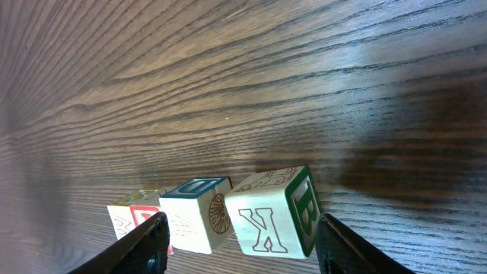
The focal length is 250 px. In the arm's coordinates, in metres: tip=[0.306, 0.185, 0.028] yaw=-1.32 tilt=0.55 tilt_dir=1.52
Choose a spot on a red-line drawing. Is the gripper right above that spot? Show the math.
Red-line drawing: pixel (276, 177)
Where the gripper would land: (251, 215)
Offset right in the image ~ 0.003 m
Offset up in the image ~ 0.012 m
Image right, in the arm's axes = (cos(yaw), sin(yaw)) = (cos(-1.32), sin(-1.32)) = (0.248, -0.969)
Image up, in the arm's axes = (-sin(yaw), cos(yaw)) = (0.969, 0.248)
Move = offset right * image right + offset up * image up = 0.003 * (0.248, -0.969) + 0.012 * (0.969, 0.248) = (0.012, 0.000) m
Goal = tip + move = (0.306, 0.185) + (0.012, 0.000) = (0.318, 0.185) m
Distance to move = sqrt(0.012**2 + 0.000**2) = 0.012 m
Lined up (within 0.02 m)? 0.012 < 0.02, so yes
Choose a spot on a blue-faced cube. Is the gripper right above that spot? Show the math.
Blue-faced cube: pixel (193, 202)
Where the gripper would land: (251, 215)
Offset right in the image ~ -0.033 m
Offset up in the image ~ -0.005 m, ignoring height (the point only appears above the landing spot because of the viewpoint)
Image right, in the arm's axes = (cos(yaw), sin(yaw)) = (cos(-1.32), sin(-1.32)) = (0.248, -0.969)
Image up, in the arm's axes = (-sin(yaw), cos(yaw)) = (0.969, 0.248)
Move = offset right * image right + offset up * image up = -0.033 * (0.248, -0.969) + (-0.005) * (0.969, 0.248) = (-0.013, 0.031) m
Goal = tip + move = (0.306, 0.185) + (-0.013, 0.031) = (0.293, 0.216) m
Distance to move = sqrt((-0.013)**2 + 0.031**2) = 0.034 m
Lined up (within 0.02 m)? 0.034 >= 0.02, so no
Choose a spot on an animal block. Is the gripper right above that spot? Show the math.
Animal block: pixel (272, 202)
Where the gripper would land: (251, 215)
Offset right in the image ~ 0.009 m
Offset up in the image ~ 0.009 m
Image right, in the arm's axes = (cos(yaw), sin(yaw)) = (cos(-1.32), sin(-1.32)) = (0.248, -0.969)
Image up, in the arm's axes = (-sin(yaw), cos(yaw)) = (0.969, 0.248)
Move = offset right * image right + offset up * image up = 0.009 * (0.248, -0.969) + 0.009 * (0.969, 0.248) = (0.011, -0.006) m
Goal = tip + move = (0.306, 0.185) + (0.011, -0.006) = (0.317, 0.179) m
Distance to move = sqrt(0.011**2 + (-0.006)**2) = 0.013 m
Lined up (within 0.02 m)? 0.013 < 0.02, so yes
